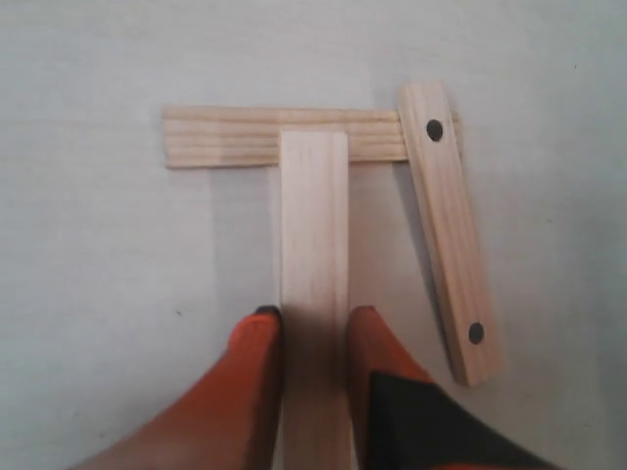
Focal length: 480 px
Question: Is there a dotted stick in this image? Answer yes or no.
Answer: yes

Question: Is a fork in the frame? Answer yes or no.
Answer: no

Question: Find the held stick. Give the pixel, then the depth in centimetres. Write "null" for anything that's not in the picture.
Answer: (x=313, y=226), 12 cm

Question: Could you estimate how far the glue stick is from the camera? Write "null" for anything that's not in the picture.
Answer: null

